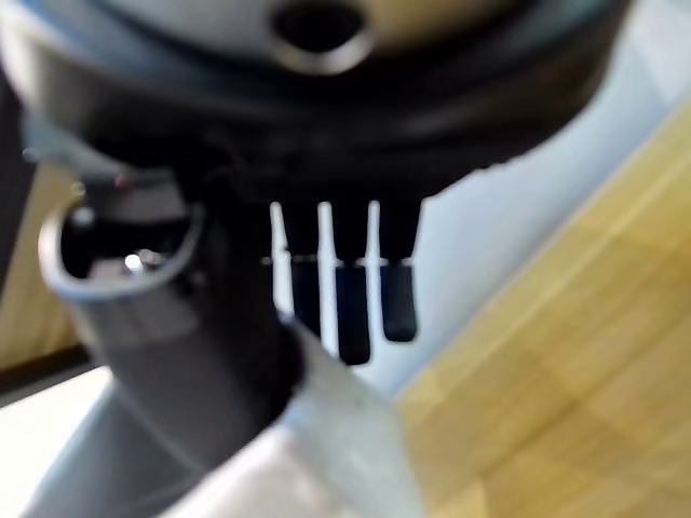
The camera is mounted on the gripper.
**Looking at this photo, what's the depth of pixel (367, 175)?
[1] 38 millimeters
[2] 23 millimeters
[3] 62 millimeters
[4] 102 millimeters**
[3]

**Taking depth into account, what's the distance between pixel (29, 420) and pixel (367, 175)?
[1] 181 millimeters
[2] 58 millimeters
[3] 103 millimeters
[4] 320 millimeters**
[4]

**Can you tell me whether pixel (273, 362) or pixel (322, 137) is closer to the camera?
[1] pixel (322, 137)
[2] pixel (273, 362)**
[1]

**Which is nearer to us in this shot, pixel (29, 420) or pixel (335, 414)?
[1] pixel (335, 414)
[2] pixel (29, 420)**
[1]

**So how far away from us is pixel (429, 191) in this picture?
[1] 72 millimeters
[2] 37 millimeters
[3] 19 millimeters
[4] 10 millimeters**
[1]

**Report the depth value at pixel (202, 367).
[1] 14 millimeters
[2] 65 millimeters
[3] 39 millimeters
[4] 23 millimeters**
[2]

